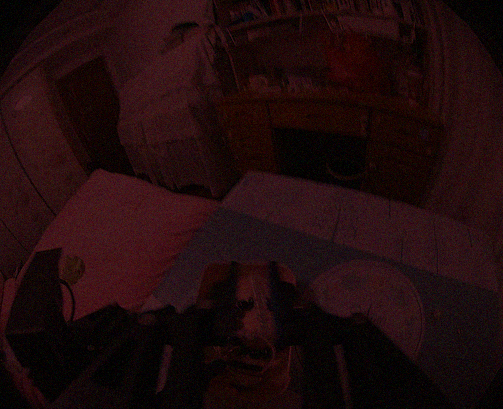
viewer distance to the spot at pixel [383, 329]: 18 cm
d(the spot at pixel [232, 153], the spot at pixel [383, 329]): 123 cm
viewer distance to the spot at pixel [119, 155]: 259 cm
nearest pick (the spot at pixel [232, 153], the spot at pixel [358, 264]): The spot at pixel [358, 264]
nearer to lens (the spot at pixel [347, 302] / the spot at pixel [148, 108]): The spot at pixel [347, 302]
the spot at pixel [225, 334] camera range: 7 cm
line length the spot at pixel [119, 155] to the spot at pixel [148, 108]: 196 cm
